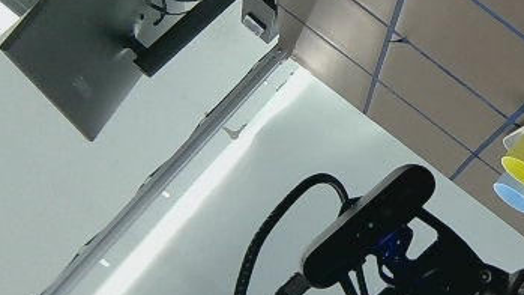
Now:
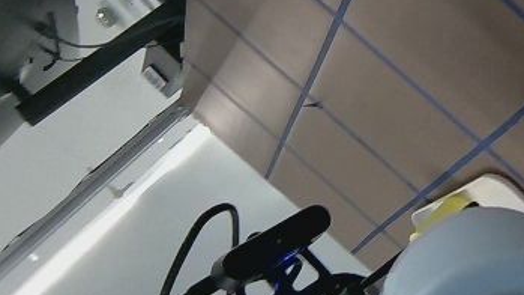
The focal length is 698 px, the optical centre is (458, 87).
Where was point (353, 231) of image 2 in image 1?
[450, 158]
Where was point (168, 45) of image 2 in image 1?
out of view
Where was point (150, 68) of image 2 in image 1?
[248, 16]
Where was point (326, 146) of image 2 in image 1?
[416, 79]
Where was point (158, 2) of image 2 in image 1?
out of view
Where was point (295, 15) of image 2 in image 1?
out of view
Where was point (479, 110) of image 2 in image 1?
out of view
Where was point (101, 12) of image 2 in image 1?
out of view
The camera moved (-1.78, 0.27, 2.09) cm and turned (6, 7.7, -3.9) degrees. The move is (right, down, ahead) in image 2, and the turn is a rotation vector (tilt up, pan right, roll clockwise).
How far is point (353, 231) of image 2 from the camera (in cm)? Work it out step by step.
Same point in image 1: (450, 158)
Lens distortion: small
With the camera's turn undone = (450, 158) rotated by (-6, -7.7, 3.9) degrees = (347, 230)
Shift in x = 347 - 353 = -6 px, too small to triangulate
Depth ~ 136.6 cm
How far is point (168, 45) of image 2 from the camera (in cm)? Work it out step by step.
Same point in image 1: out of view, so can't triangulate
Depth ~ 128.6 cm
